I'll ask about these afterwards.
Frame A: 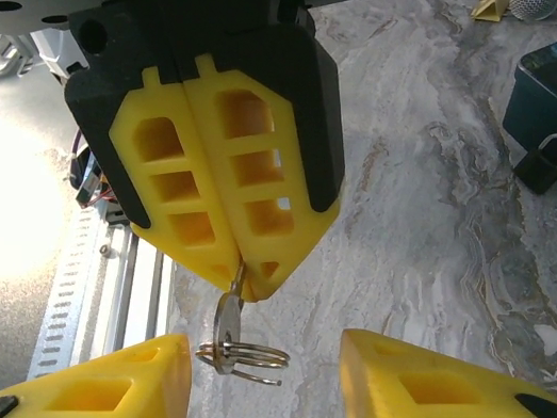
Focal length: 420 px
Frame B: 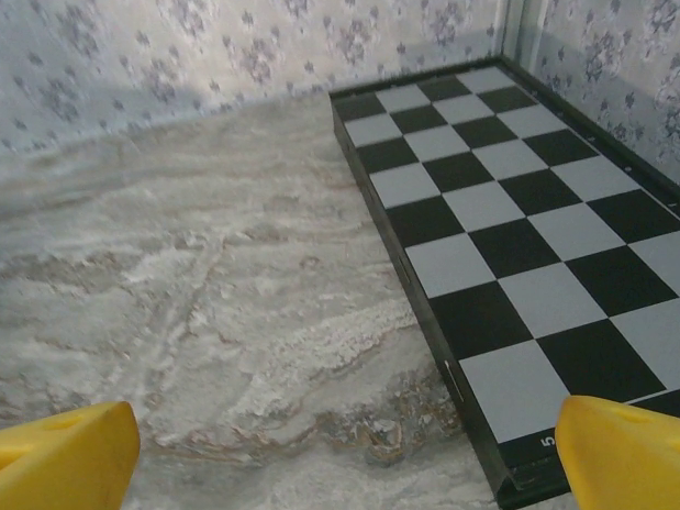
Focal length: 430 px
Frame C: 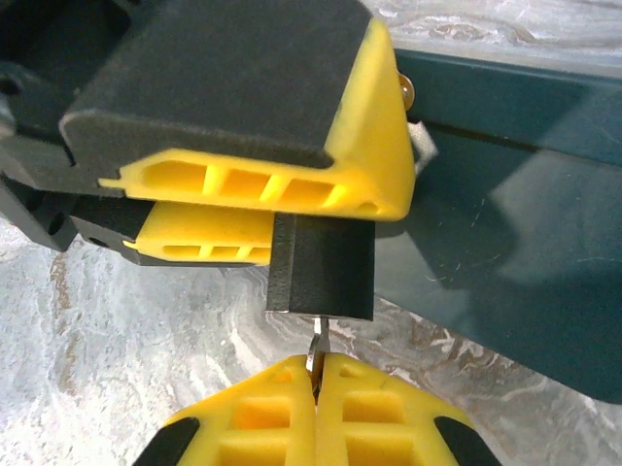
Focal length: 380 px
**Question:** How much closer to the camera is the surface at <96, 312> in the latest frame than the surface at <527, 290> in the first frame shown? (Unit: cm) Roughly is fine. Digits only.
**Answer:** 12

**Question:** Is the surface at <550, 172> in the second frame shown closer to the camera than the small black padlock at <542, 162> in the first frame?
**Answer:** Yes.

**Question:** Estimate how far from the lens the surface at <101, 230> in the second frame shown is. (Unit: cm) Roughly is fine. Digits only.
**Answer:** 37

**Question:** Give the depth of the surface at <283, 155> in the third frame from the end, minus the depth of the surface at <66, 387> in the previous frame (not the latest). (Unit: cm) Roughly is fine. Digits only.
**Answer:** -18

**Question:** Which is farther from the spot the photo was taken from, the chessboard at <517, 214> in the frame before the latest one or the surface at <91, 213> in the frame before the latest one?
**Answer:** surface at <91, 213> in the frame before the latest one

